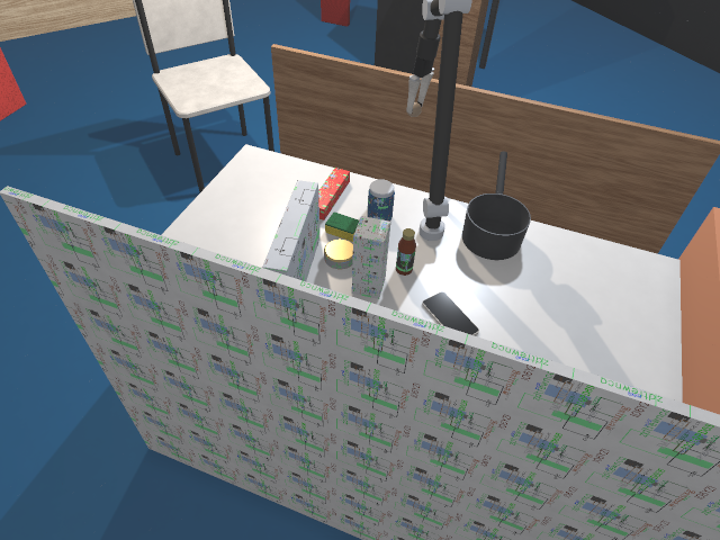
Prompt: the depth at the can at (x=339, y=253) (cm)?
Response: 143

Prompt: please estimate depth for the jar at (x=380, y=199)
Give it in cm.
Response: 149

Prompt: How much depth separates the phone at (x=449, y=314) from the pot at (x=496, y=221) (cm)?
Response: 24

